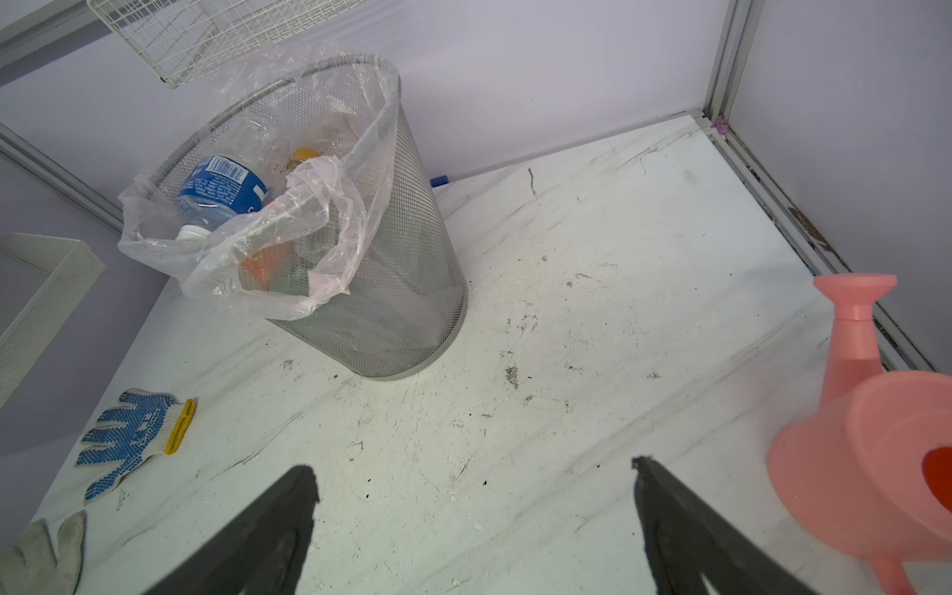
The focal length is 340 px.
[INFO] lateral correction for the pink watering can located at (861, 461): Right
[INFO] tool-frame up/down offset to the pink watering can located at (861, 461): 8.9 cm down
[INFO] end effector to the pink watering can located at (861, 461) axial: 7.0 cm
